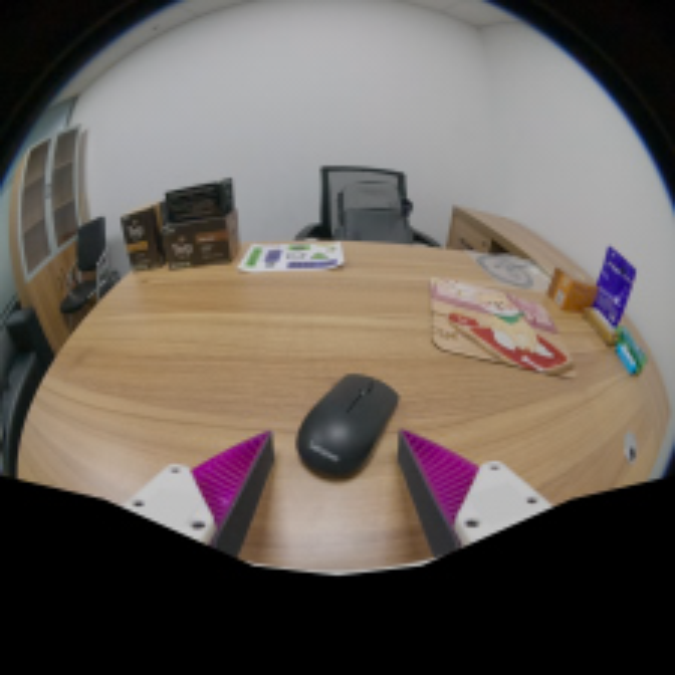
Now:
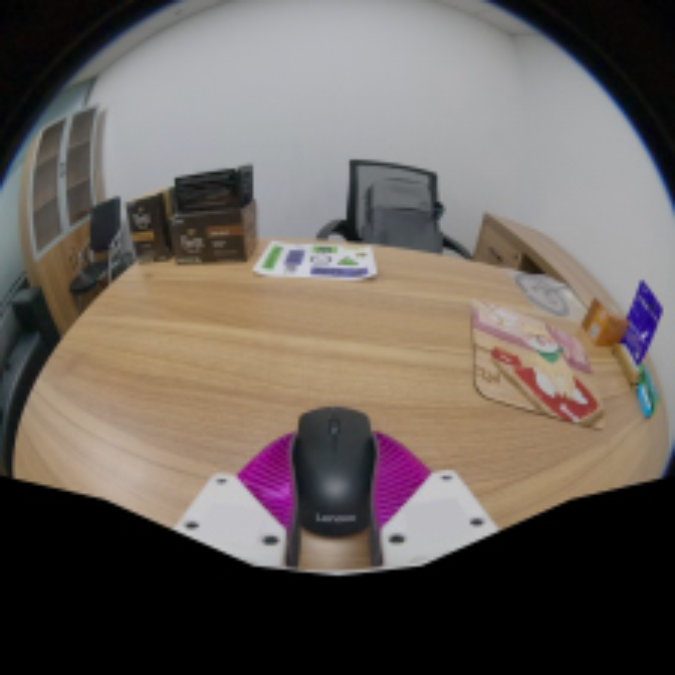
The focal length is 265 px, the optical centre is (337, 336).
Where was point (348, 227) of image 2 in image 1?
[322, 230]
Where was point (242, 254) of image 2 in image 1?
[227, 256]
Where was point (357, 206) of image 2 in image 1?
[330, 210]
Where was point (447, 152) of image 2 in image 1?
[415, 151]
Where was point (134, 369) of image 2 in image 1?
[140, 352]
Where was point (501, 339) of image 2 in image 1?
[459, 306]
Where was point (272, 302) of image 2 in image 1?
[256, 291]
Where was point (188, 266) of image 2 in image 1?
[179, 270]
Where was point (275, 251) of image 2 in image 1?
[256, 252]
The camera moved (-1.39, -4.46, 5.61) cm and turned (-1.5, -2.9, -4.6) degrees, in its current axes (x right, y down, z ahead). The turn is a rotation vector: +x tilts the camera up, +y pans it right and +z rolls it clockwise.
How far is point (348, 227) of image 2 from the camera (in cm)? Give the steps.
Same point in image 1: (322, 230)
Lens distortion: small
Corrected for the turn = (322, 230) rotated by (1.5, 2.9, 4.6) degrees = (344, 222)
Shift in y = 222 - 227 = -5 px, too small to triangulate
Depth ≈ 111.8 cm
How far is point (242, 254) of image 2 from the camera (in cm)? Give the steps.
Same point in image 1: (227, 256)
Lens distortion: too large to triangulate
Depth ≈ 42.2 cm
